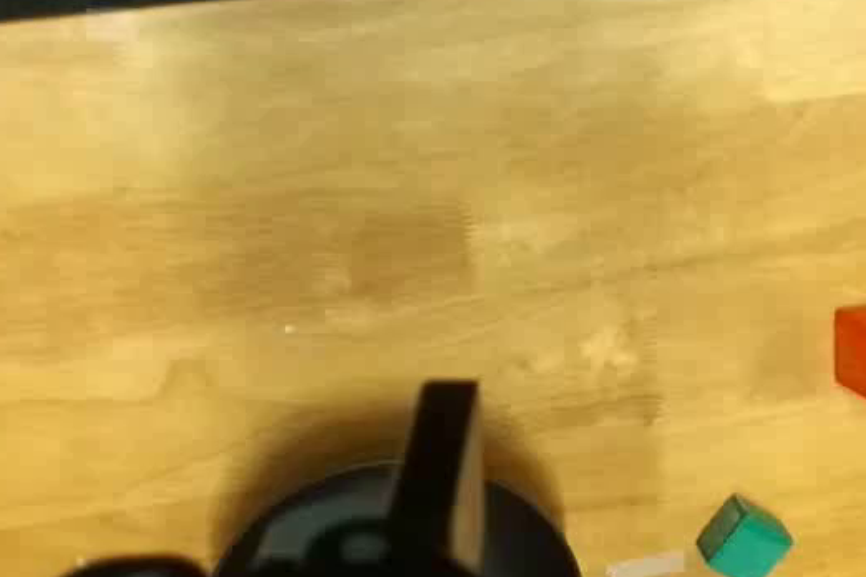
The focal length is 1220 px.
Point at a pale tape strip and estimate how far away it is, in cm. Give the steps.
Location: (646, 567)
Opposite edges: (606, 576), (686, 561)
Apparent size = √((686 - 606)² + (576 - 561)²) = 81 px
True size ≈ 4.2 cm
Depth = focal length × true size / apparent size = 1220 × 4.2 / 81 = 63.3 cm
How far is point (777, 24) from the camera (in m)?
0.548
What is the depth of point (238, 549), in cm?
54.7
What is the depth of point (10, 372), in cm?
54.1
